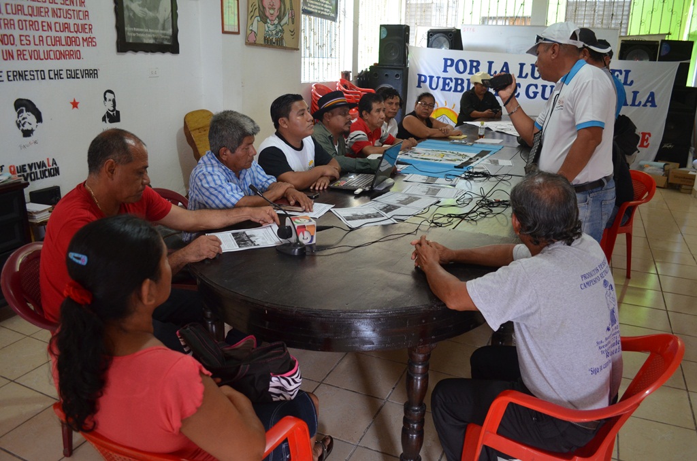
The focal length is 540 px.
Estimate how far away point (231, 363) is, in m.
1.38
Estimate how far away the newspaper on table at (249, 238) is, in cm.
200.2
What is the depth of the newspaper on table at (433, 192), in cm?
282.6
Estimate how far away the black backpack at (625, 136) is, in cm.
377.9
